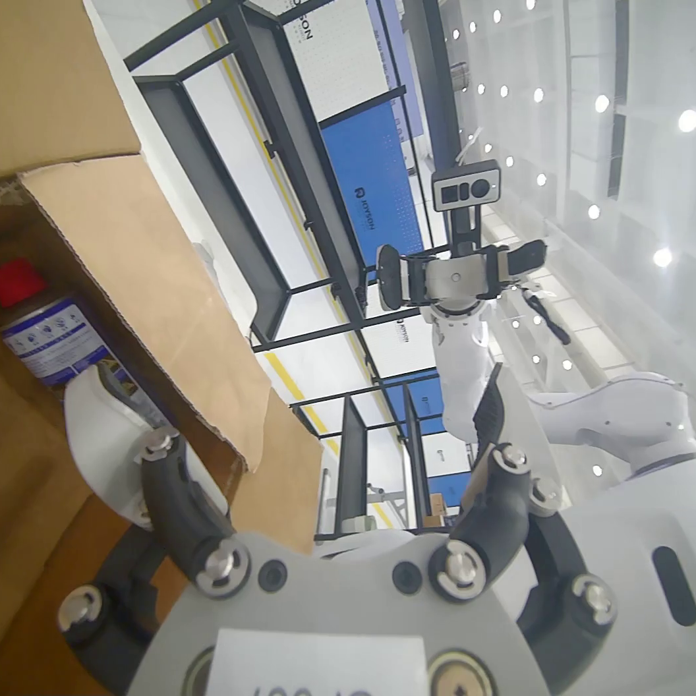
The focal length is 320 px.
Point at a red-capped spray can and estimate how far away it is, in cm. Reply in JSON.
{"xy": [45, 329], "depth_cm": 22.2}
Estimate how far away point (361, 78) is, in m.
2.23
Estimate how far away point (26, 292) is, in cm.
21.9
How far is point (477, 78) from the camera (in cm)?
457.5
